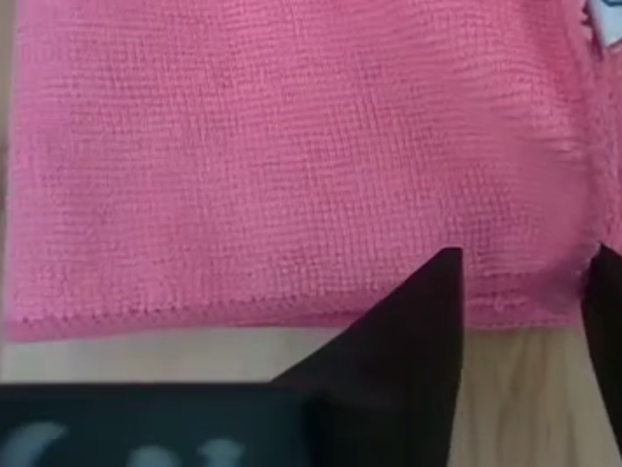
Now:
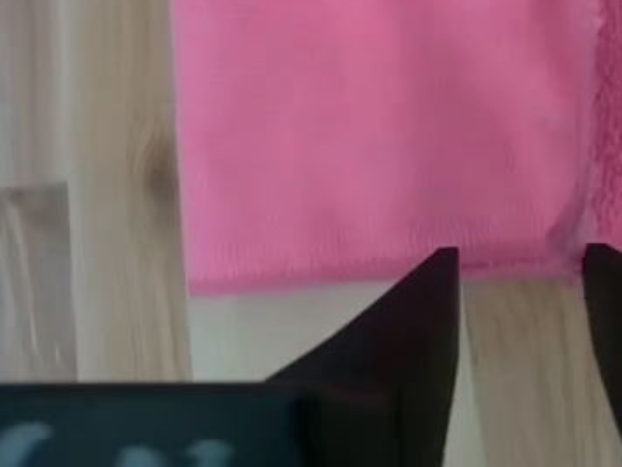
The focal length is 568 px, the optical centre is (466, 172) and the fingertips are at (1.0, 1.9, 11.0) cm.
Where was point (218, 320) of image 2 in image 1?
[42, 371]
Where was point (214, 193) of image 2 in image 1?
[51, 210]
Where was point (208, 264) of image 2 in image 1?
[35, 299]
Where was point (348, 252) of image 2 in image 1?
[221, 292]
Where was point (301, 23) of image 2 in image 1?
[183, 13]
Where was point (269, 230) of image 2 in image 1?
[120, 259]
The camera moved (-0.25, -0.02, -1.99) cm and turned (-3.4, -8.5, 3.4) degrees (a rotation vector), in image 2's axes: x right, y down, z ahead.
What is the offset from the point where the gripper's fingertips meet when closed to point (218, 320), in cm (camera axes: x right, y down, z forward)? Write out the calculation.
Match in image 1: (42, 371)
Lens distortion: small
Corrected for the turn = (42, 371) rotated by (3.4, 8.5, -3.4) degrees = (177, 338)
Disparity in x = 177 − 218 = -41 px
Pixels from centre = 177 − 466 = -289 px
Depth = (focal length × move right − pixels from centre × move ahead) ÷ disparity = (568 × (-0.25) − (-289) × (-1.99)) ÷ (-41) = (-142 − 575.11) ÷ (-41) = -717.11 ÷ (-41) = 17.5 cm
Right of the camera = (x − centre x) × depth ÷ focal length = (218 − 466) × 17.5 ÷ 568 = -7.6 cm
Down from the camera = (y − centre y) × depth ÷ focal length = (320 − 172) × 17.5 ÷ 568 = 4.6 cm
Offset = (right, down, depth) − fingertips = (-7.6, 4.6, 17.5) − (1.0, 1.9, 11.0) = (-8.6, 2.7, 6.5) cm
Would the fingertips close on that exact spot? no
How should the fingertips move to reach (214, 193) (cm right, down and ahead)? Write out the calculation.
Match in image 1: (51, 210)
Lens distortion: small
Corrected for the turn = (51, 210) rotated by (3.4, 8.5, -3.4) degrees = (171, 194)
Disparity in x = 171 − 214 = -43 px
Pixels from centre = 171 − 466 = -295 px
Depth = (focal length × move right − pixels from centre × move ahead) ÷ disparity = (568 × (-0.25) − (-295) × (-1.99)) ÷ (-43) = (-142 − 587.05) ÷ (-43) = -729.05 ÷ (-43) = 17.0 cm
Right of the camera = (x − centre x) × depth ÷ focal length = (214 − 466) × 17.0 ÷ 568 = -7.5 cm
Down from the camera = (y − centre y) × depth ÷ focal length = (193 − 172) × 17.0 ÷ 568 = 0.6 cm
Offset = (right, down, depth) − fingertips = (-7.5, 0.6, 17.0) − (1.0, 1.9, 11.0) = (-8.5, -1.3, 6.0) cm
Would the fingertips close on that exact spot? no
